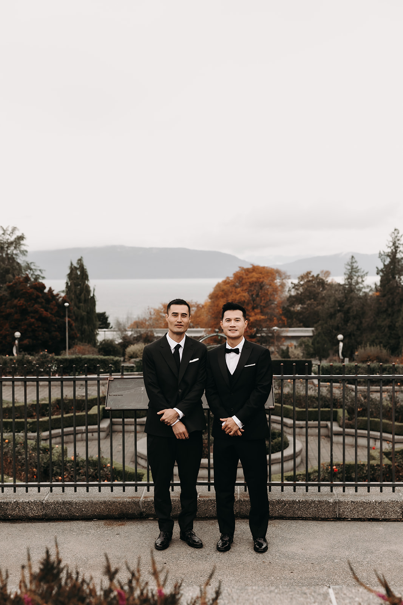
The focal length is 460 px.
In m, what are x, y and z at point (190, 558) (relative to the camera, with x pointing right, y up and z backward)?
(-0.09, -2.09, -3.71)

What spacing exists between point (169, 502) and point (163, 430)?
66cm

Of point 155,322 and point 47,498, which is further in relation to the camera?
point 155,322

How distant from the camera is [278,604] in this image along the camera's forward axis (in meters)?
2.67

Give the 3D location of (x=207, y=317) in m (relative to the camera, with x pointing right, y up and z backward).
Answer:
(0.60, -1.44, -42.88)

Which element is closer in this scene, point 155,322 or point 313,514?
point 313,514

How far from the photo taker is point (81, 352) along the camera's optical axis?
34.3 m

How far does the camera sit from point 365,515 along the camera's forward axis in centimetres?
441

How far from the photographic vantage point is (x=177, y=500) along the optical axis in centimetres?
443

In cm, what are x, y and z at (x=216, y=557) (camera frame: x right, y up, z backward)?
(12, -209, -374)

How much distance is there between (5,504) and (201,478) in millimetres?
6521

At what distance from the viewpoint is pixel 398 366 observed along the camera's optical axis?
25.2m

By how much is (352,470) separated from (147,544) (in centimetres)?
591

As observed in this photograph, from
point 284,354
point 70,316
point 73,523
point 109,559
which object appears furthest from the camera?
point 70,316

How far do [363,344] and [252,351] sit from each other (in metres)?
35.8

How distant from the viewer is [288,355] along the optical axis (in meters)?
32.6

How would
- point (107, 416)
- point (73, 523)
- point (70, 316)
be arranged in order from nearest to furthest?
point (73, 523) < point (107, 416) < point (70, 316)

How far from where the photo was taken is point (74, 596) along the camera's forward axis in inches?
79.4

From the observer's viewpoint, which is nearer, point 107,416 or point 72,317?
point 107,416

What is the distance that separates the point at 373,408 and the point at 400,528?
12454 mm

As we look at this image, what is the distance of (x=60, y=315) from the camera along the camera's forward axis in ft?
121

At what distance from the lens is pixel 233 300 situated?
37875 mm

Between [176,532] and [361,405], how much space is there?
13581mm
